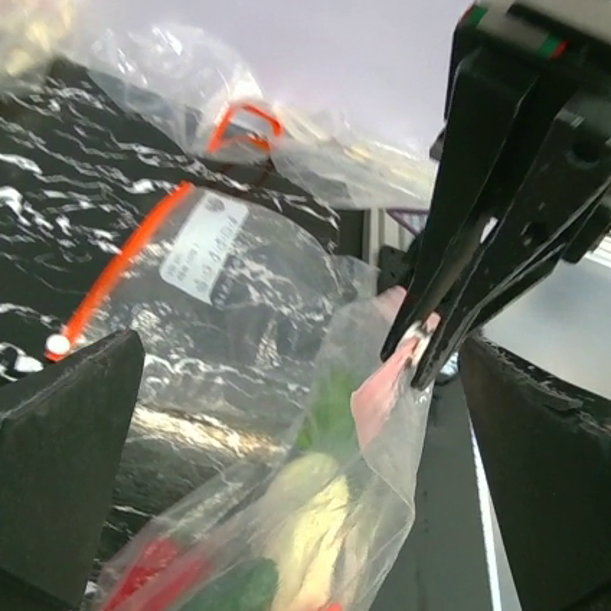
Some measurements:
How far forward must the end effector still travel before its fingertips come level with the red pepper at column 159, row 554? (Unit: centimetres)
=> That'd be 2.1 centimetres.
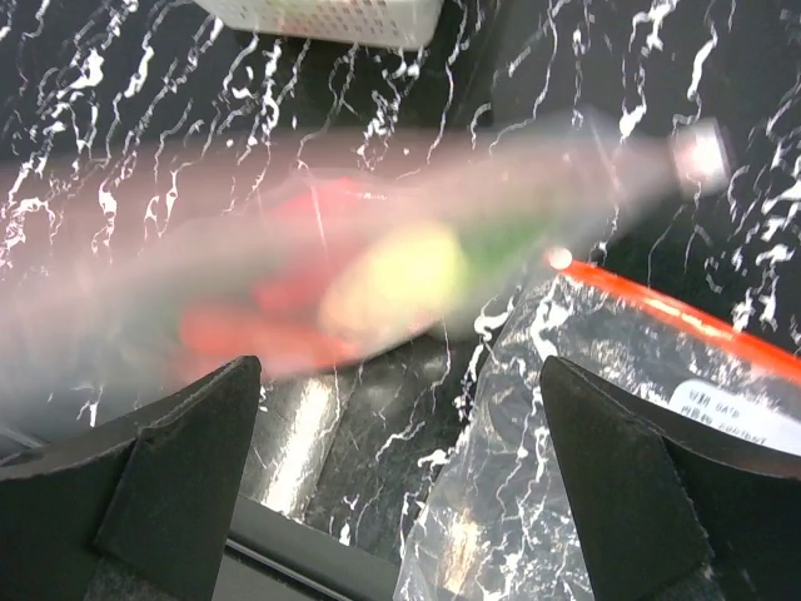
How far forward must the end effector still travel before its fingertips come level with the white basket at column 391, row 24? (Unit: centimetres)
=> That'd be 31.2 centimetres.
